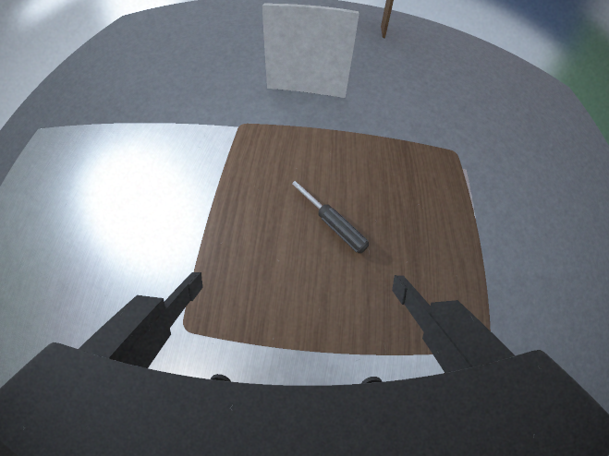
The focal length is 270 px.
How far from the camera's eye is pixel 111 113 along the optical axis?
5.772ft

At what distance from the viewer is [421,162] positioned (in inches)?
16.53

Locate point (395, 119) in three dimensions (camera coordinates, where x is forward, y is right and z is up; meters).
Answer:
(1.742, 0.647, 0.767)

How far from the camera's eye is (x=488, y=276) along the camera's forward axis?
1.225 m

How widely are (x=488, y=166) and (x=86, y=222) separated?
2135 millimetres

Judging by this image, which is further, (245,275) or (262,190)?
(262,190)

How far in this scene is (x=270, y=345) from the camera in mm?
284

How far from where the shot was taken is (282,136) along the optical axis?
0.431 meters

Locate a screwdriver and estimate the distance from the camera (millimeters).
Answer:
(337,223), 336 millimeters

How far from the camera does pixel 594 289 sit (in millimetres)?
1174

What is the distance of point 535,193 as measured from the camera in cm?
153.1

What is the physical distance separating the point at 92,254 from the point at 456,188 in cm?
58.5

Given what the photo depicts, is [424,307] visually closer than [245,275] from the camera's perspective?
Yes

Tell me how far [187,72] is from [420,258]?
98.35 inches

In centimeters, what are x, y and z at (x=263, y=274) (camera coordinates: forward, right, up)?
(32.3, -4.9, -5.6)

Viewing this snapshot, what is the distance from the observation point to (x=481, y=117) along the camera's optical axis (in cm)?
188.2

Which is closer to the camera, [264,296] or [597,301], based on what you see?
[264,296]

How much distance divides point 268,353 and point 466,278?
0.278m
